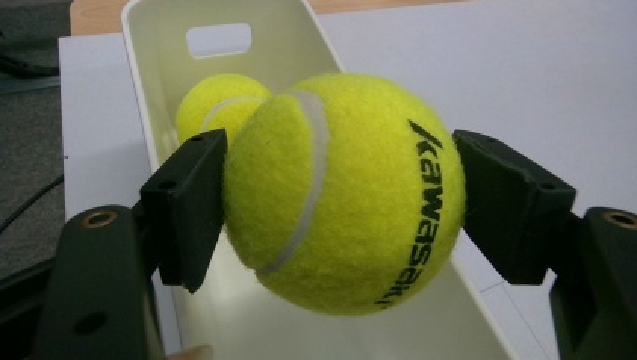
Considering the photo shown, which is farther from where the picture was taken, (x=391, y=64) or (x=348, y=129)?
(x=391, y=64)

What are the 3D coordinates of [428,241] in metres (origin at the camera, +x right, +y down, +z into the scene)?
(0.027, 0.015, 0.082)

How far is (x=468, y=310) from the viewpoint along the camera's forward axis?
12.0 centimetres

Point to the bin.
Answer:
(149, 67)

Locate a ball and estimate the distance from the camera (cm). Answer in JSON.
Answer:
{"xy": [345, 191], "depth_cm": 7.7}

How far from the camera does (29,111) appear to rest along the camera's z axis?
1.023 metres

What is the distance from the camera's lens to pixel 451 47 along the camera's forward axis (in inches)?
13.85

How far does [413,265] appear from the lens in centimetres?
8.2

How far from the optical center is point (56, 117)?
1.029 meters

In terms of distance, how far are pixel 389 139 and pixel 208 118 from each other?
126mm

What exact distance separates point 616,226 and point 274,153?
3.01 inches

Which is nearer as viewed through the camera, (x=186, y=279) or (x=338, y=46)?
(x=186, y=279)

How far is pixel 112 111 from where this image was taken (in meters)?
0.251

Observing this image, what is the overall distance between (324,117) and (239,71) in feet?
0.556

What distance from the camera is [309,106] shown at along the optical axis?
0.082m

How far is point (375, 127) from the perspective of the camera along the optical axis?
0.079 m

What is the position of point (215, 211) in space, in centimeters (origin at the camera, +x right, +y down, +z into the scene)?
(-3.0, 0.9, 9.5)

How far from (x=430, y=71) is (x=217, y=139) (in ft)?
0.930

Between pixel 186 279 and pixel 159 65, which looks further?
pixel 159 65
